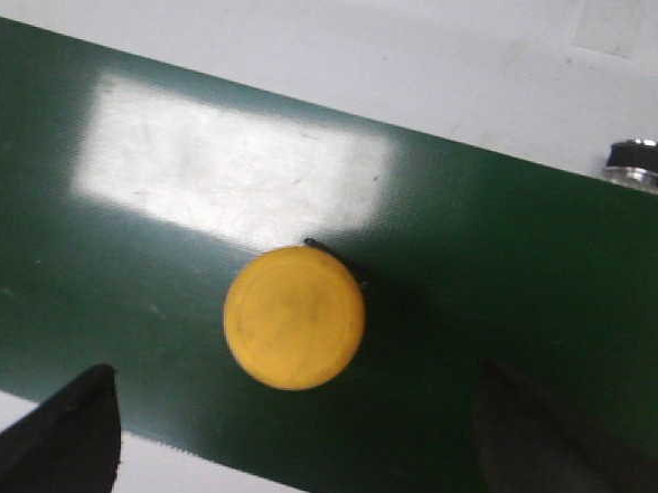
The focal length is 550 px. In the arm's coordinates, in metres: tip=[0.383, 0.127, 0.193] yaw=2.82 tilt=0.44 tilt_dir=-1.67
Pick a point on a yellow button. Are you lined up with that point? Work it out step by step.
Yellow button: pixel (293, 315)
Where the gripper would land: (320, 384)
Error right in the image ≈ -0.007 m
Error up in the image ≈ 0.018 m
Image right, in the arm's axes = (cos(yaw), sin(yaw)) = (cos(2.82), sin(2.82)) = (-0.949, 0.316)
Image up, in the arm's axes = (-sin(yaw), cos(yaw)) = (-0.316, -0.949)
Move = error right × image right + error up × image up = -0.007 × (-0.949, 0.316) + 0.018 × (-0.316, -0.949) = (0.001, -0.019) m
New position = tip + move = (0.383, 0.127) + (0.001, -0.019) = (0.384, 0.108) m
Distance to move = √(0.001² + (-0.019)²) = 0.019 m
Lined up (within 0.02 m)? 0.019 < 0.02, so yes
